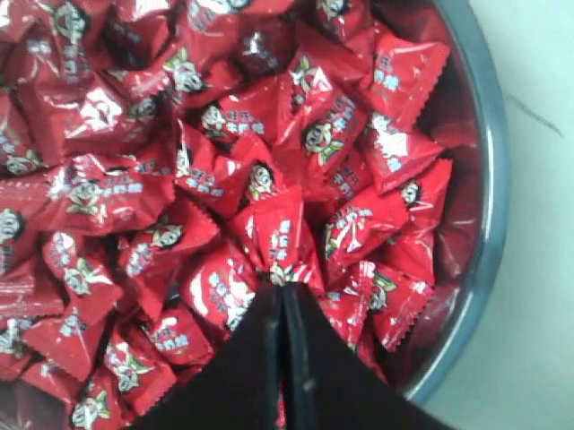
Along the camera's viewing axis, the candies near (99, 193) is 16 cm out.
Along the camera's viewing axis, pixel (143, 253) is 16 cm out.
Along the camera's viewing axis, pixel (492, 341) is 19 cm out.
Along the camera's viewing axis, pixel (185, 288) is 17 cm out.
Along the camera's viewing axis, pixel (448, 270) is 16 cm out.
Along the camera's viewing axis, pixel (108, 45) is 16 cm out.
